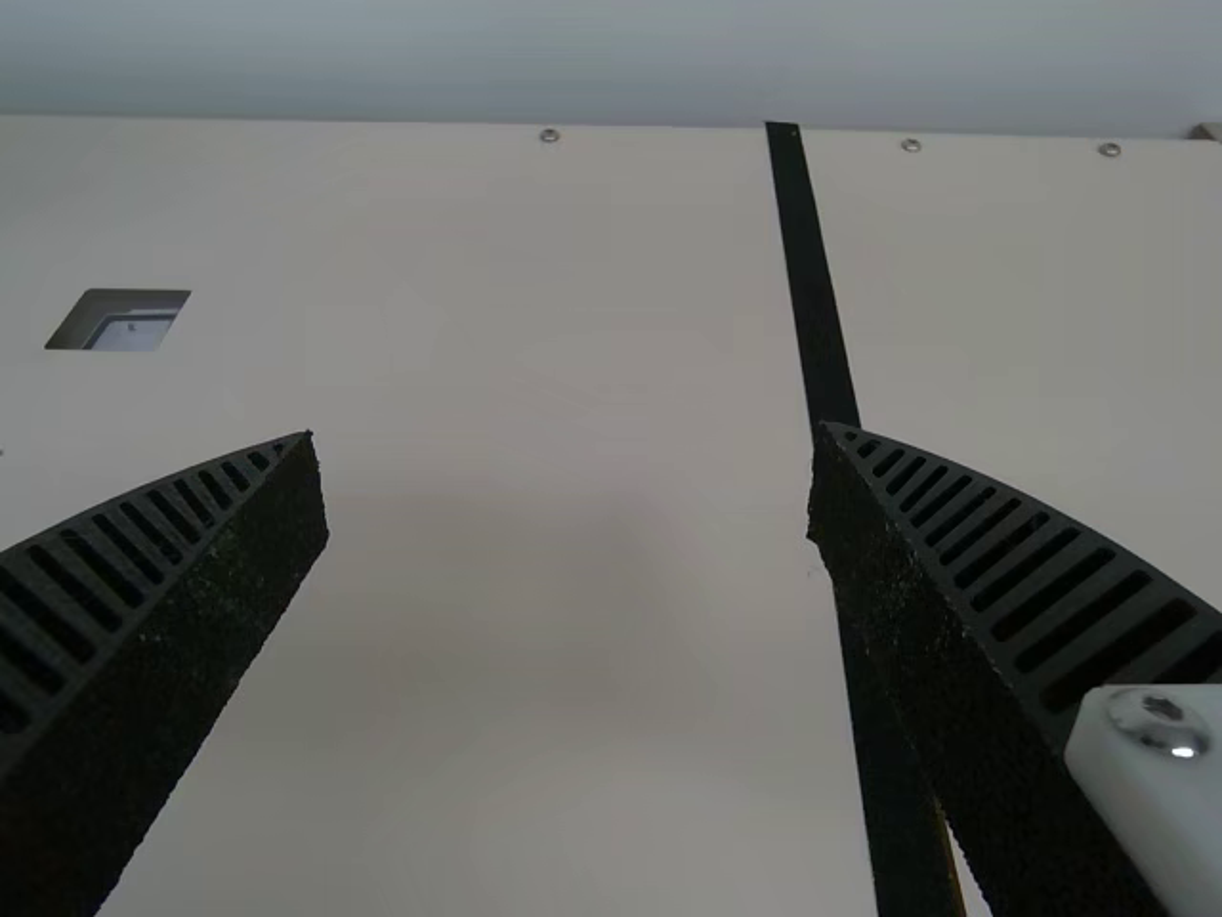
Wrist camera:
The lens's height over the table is 27.3 cm.
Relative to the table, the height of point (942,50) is 3.6 cm.
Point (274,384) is 0.0 cm above the table.
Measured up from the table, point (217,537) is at 19.4 cm.
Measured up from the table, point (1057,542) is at 20.2 cm.
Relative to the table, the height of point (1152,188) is 0.0 cm.
